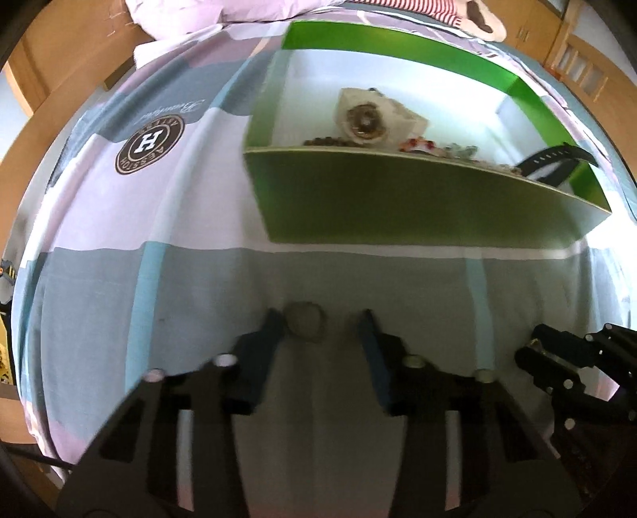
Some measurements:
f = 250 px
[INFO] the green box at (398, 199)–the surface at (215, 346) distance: 0.114 m
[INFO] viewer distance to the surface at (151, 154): 0.168 m
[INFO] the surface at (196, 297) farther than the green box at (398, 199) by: 0.026 m
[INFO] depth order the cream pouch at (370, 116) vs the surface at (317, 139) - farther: the surface at (317, 139)
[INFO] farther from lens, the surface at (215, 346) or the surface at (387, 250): the surface at (387, 250)
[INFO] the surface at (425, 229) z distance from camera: 0.122 m
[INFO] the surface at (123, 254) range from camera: 0.131 m
